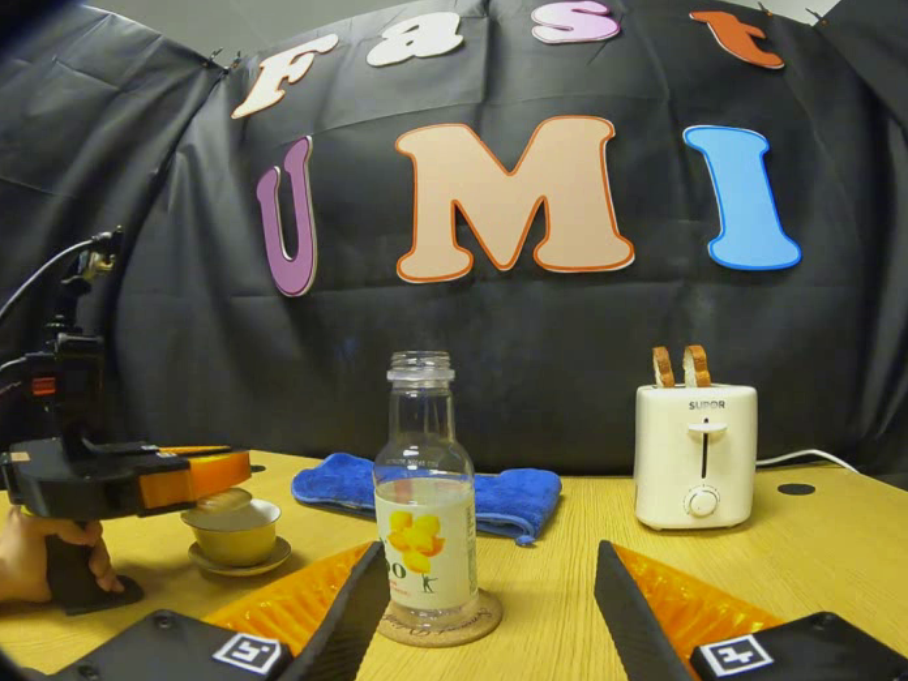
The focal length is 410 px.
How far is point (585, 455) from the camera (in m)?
0.697
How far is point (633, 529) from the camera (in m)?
0.455
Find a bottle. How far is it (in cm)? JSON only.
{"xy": [423, 466], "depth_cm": 25.4}
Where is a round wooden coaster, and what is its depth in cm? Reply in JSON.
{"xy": [423, 638], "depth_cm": 23.8}
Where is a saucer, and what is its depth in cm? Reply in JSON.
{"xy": [283, 547], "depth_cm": 33.8}
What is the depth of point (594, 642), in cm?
23.5
